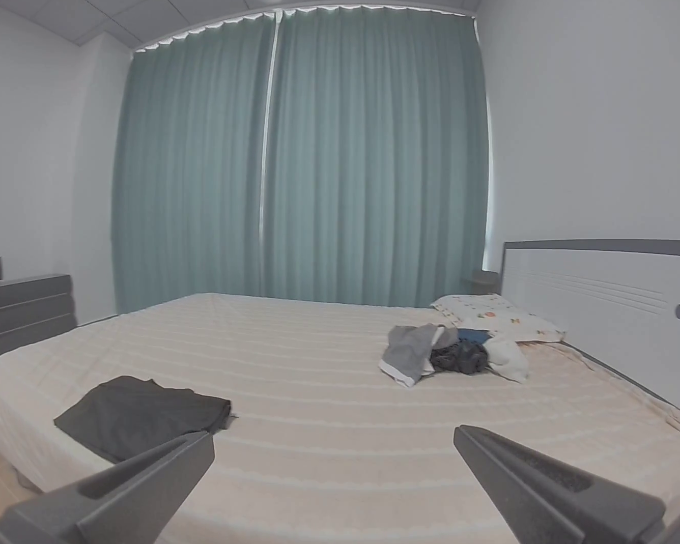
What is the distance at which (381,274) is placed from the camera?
1962 mm

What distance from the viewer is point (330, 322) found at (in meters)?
1.208

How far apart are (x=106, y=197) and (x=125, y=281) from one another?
848mm

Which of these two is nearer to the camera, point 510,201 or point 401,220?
point 510,201

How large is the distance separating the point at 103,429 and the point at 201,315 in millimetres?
884

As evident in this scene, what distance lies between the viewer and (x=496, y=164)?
1721mm

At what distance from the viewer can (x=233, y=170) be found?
1.958 m

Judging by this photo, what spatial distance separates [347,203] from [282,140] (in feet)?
2.327

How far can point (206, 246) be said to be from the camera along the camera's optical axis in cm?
202.9

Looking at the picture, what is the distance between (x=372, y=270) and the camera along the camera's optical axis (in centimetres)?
196.3

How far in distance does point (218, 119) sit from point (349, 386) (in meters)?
2.288

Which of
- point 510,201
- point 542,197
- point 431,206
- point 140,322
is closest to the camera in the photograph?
point 140,322

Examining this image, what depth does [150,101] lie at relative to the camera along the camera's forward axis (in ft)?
6.403

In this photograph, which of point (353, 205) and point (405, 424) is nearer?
point (405, 424)

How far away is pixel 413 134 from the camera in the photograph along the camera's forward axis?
184.9 cm

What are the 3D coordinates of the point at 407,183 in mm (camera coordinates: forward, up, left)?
(1888, 651, -497)

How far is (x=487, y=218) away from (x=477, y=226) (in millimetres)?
99

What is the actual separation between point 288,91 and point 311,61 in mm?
332

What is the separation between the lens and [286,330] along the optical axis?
102.8cm

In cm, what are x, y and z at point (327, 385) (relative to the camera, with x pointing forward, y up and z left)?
(61.0, -27.7, 2.9)

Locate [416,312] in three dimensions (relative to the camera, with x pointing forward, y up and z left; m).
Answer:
(1.496, -0.228, -0.447)

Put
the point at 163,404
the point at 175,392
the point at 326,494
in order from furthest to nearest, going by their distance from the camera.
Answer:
the point at 175,392, the point at 163,404, the point at 326,494

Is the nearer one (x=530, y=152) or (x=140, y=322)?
(x=140, y=322)
